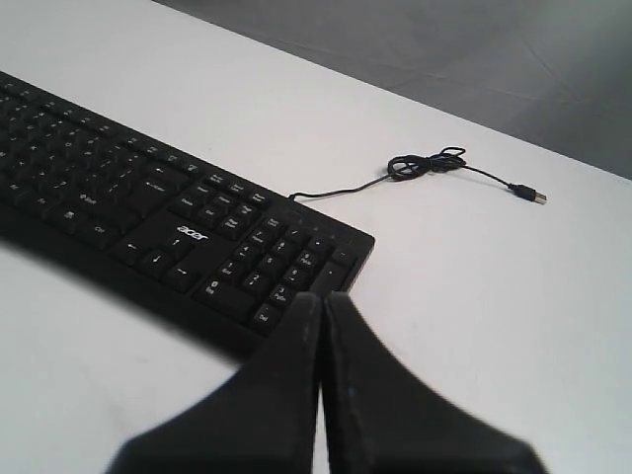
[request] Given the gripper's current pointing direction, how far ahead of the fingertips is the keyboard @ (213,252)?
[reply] Roughly 0.199 m ahead of the tips.
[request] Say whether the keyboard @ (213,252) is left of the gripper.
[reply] Yep.
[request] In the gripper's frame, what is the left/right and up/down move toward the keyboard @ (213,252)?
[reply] It's 0.067 m left and 0.063 m down.
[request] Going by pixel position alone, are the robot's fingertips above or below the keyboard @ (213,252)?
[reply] The robot's fingertips appear below the keyboard @ (213,252) in the 2D image.
